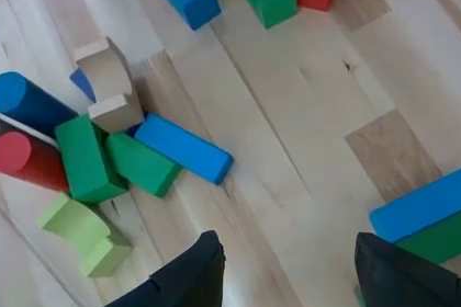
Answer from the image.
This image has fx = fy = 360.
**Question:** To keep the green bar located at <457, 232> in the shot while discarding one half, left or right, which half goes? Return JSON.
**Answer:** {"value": "left"}

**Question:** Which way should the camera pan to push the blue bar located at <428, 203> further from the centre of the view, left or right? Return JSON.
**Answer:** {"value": "left"}

